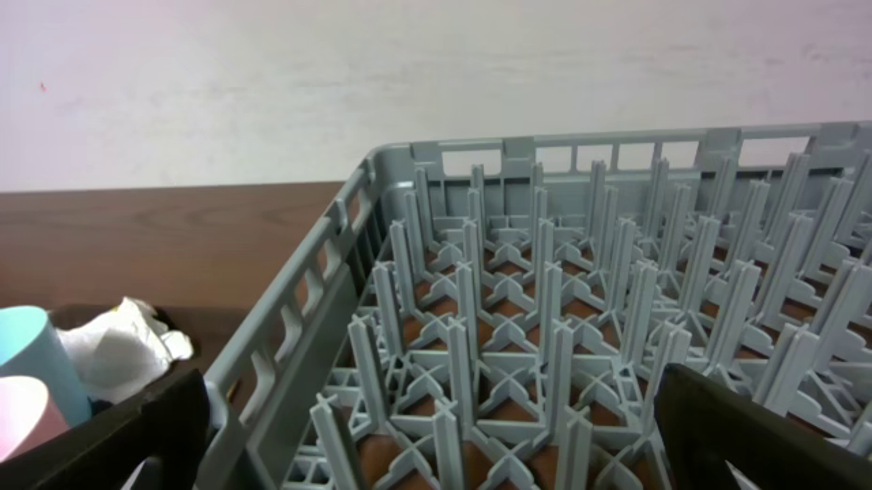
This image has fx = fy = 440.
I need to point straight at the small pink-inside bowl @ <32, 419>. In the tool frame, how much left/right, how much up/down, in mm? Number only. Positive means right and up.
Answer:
-187, -90
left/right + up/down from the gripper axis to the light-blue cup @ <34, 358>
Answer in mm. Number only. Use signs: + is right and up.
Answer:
-233, -97
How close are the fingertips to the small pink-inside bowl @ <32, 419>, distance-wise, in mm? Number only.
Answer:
222
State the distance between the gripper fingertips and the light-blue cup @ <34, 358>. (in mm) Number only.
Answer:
284
